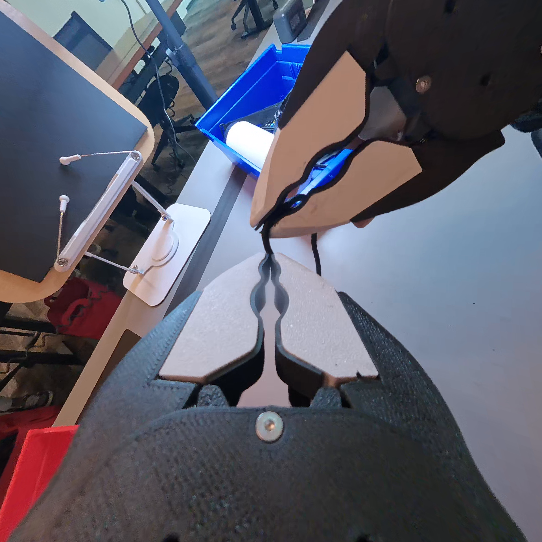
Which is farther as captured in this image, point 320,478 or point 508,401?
point 508,401

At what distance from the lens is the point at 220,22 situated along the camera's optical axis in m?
3.29

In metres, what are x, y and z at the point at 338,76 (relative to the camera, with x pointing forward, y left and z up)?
(0.102, -0.030, 0.087)

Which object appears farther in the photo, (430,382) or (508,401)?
(508,401)

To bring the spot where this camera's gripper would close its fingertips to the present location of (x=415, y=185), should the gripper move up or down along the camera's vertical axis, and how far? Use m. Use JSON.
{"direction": "up", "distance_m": 0.034}

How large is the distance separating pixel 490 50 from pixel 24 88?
481 mm

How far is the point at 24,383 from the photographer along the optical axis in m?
1.87

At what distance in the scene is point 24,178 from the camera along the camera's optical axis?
30.1cm

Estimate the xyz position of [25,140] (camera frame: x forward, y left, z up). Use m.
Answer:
(0.299, 0.324, 0.172)

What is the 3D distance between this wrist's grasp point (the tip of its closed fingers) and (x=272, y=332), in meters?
0.20

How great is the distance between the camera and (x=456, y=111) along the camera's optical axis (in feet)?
0.32

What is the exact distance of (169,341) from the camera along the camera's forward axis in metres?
0.07

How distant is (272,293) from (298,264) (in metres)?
0.23

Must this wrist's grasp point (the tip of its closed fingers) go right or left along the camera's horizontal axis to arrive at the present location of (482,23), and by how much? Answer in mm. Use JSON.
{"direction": "right", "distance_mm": 80}

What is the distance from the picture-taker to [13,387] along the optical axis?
1916 mm

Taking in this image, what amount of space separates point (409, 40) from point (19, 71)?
46.0 cm

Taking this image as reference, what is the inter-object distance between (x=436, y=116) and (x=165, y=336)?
14.3 cm

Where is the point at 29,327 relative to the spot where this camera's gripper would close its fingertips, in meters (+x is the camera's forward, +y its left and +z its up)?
(1.279, 1.511, -0.365)

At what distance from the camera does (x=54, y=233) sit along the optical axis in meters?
0.32

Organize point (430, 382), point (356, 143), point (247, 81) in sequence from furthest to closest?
point (247, 81), point (356, 143), point (430, 382)

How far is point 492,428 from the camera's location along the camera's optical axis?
193 mm

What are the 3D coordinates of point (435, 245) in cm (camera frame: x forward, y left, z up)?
(26.8, -19.4, 3.0)

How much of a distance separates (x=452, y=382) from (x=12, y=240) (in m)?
0.54

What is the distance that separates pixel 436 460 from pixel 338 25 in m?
0.15

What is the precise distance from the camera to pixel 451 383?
215mm

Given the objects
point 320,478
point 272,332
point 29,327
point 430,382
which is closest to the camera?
point 320,478

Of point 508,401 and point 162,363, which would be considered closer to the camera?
point 162,363
